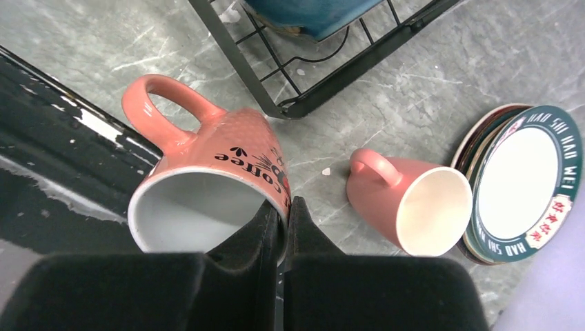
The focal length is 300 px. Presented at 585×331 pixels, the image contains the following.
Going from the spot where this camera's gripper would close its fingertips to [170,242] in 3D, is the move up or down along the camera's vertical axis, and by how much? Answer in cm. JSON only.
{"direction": "down", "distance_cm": 1.8}

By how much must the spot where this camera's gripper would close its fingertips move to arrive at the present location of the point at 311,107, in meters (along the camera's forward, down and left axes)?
(0.081, -0.062, -0.016)

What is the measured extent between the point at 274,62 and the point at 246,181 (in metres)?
0.195

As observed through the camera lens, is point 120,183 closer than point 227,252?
No

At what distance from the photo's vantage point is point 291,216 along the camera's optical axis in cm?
11.4

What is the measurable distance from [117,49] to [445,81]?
0.345m

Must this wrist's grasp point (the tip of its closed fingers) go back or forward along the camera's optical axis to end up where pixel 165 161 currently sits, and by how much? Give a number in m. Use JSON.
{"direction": "back", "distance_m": 0.030}

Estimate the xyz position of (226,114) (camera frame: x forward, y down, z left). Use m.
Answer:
(0.150, -0.025, 0.036)

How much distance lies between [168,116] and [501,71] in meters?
0.410

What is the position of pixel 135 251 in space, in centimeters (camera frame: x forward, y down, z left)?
(26.3, 7.7, 14.4)

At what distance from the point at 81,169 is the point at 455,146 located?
407 mm

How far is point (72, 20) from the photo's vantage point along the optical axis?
221mm

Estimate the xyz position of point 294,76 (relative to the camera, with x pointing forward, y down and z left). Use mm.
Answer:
(291, -85, 3)

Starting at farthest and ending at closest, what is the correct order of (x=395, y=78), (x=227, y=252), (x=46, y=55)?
(x=395, y=78) > (x=46, y=55) > (x=227, y=252)

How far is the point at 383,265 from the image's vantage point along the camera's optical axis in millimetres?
33

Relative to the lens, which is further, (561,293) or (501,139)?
(561,293)

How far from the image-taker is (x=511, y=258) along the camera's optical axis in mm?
384

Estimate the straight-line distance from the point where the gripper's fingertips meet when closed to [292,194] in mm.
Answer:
166

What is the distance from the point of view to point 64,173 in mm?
236

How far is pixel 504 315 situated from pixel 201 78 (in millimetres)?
634

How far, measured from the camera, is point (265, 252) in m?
0.082

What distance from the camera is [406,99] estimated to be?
0.344m

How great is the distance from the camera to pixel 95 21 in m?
0.226

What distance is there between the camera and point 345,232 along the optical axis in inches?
13.72

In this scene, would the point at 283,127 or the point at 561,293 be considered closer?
the point at 283,127

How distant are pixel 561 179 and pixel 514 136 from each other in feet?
0.398

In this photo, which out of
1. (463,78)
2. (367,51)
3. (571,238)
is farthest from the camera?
(571,238)
